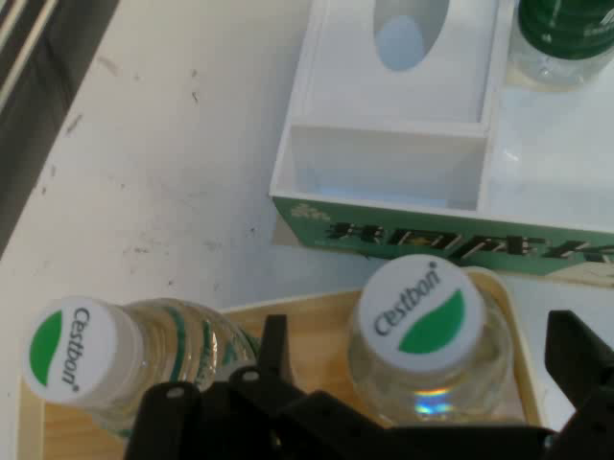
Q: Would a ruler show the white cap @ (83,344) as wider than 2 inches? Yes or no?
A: no
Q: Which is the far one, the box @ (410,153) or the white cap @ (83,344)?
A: Of the box @ (410,153) and the white cap @ (83,344), the more remote from the camera is the box.
